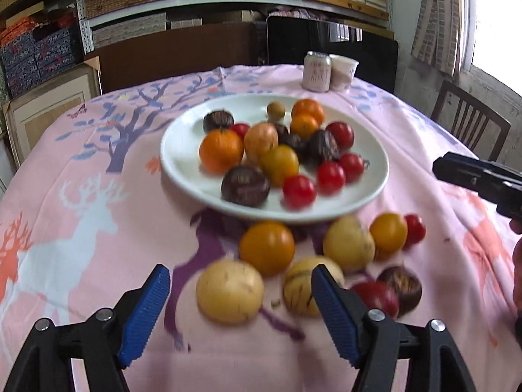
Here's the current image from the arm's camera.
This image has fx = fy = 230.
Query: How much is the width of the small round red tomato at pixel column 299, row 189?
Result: 2.7 cm
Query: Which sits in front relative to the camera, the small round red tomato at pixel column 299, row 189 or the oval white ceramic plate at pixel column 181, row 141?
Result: the small round red tomato
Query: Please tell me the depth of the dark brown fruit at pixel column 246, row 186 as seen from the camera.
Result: 19.1 cm
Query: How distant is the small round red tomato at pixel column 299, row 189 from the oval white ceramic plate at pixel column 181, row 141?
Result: 15.3 cm
